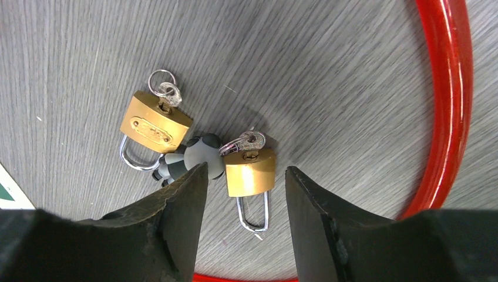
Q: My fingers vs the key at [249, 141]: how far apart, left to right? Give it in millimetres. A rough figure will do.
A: 3 mm right
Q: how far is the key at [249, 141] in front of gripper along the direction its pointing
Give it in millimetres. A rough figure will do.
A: approx. 11 mm
